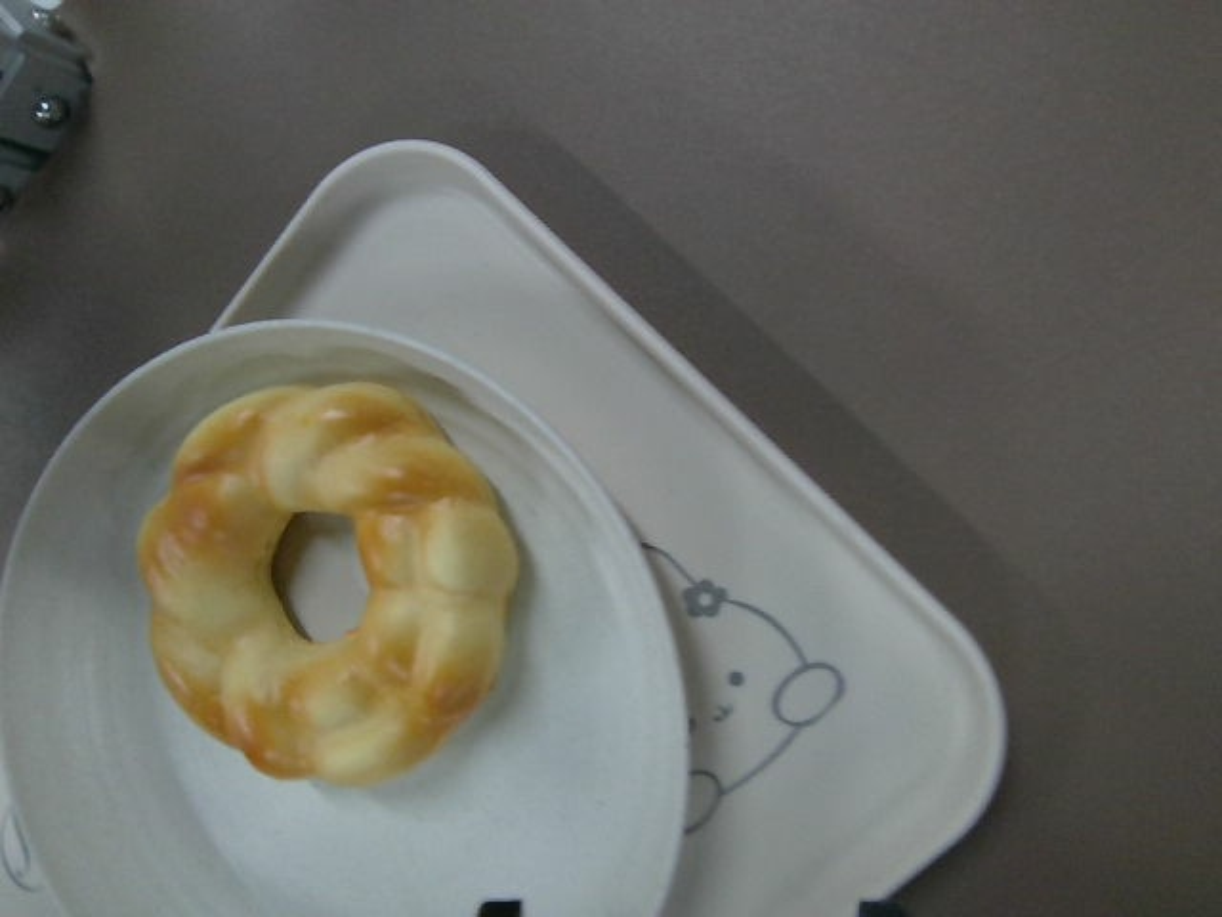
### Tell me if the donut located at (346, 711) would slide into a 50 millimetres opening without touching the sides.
no

